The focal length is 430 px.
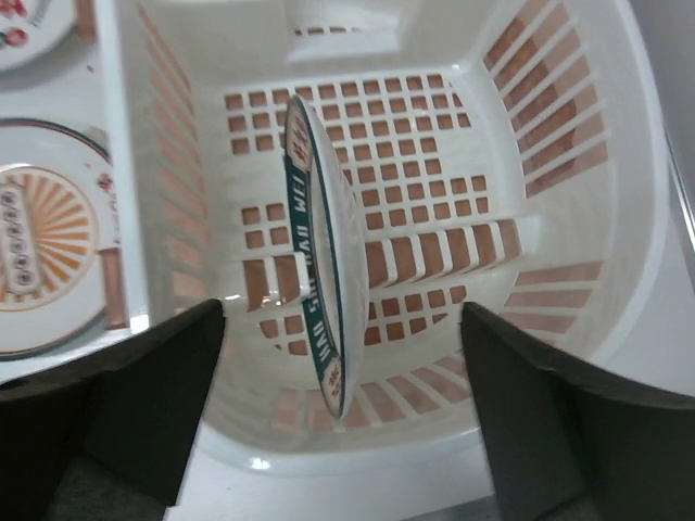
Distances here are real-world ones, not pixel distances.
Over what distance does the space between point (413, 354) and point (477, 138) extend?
218 mm

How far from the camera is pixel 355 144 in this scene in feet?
1.31

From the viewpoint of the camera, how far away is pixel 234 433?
8.33 inches

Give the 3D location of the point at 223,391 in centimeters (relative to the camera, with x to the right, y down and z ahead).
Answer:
(-7.8, 7.8, 24.8)

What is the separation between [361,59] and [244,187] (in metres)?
0.16

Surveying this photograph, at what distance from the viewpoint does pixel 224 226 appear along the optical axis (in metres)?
0.37

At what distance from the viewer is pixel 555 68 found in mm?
332

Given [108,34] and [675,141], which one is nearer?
[108,34]

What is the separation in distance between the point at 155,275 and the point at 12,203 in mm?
237

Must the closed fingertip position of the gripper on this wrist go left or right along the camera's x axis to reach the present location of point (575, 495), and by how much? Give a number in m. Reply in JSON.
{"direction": "right", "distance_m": 0.044}

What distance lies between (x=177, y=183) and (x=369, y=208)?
6.64 inches

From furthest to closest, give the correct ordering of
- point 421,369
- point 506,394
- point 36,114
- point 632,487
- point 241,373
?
point 36,114
point 421,369
point 241,373
point 506,394
point 632,487

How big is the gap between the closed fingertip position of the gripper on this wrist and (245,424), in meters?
0.11

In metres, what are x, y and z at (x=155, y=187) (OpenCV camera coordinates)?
(-0.117, -0.041, 0.246)

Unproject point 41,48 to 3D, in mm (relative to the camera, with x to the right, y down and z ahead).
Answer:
(-283, -188, 378)

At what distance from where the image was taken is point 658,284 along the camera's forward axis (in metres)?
0.43

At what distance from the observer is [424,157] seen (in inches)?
15.93

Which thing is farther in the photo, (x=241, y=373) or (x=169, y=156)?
(x=241, y=373)

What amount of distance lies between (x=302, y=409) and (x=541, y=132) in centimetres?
29.6

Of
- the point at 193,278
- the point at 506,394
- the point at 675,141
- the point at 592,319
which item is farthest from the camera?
the point at 675,141

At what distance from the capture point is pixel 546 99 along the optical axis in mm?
349

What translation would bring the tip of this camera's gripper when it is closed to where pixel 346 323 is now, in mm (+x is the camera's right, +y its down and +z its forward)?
(1, 10, 37)

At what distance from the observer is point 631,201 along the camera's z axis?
0.27m

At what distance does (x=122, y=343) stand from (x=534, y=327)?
27.9 cm

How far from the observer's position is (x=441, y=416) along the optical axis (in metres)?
0.24

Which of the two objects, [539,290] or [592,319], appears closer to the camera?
[592,319]

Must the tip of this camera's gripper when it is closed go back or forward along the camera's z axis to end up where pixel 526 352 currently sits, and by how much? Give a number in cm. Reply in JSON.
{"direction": "back", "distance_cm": 5.2}
